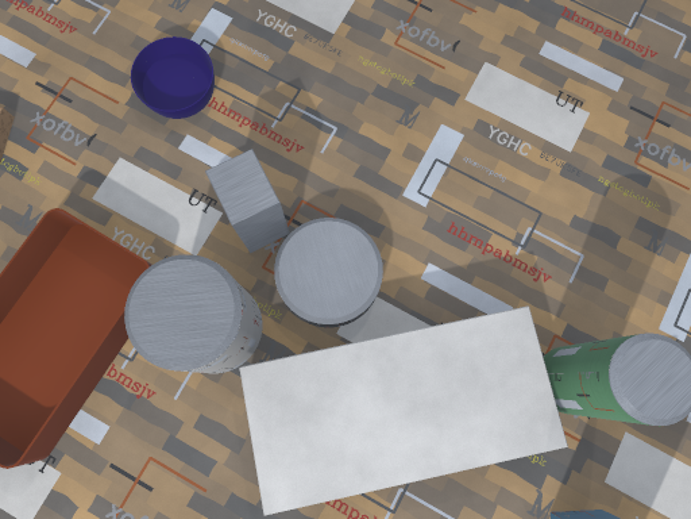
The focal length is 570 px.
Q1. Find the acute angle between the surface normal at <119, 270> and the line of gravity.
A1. roughly 0 degrees

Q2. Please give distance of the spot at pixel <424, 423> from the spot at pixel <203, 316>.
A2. roughly 7 inches

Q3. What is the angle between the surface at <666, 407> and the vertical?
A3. roughly 90 degrees

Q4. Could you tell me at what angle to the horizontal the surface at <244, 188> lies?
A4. roughly 0 degrees

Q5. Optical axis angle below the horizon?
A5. roughly 78 degrees

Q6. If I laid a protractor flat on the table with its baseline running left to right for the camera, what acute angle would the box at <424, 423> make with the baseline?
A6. roughly 12 degrees

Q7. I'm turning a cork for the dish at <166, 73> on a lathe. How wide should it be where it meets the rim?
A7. roughly 3 inches

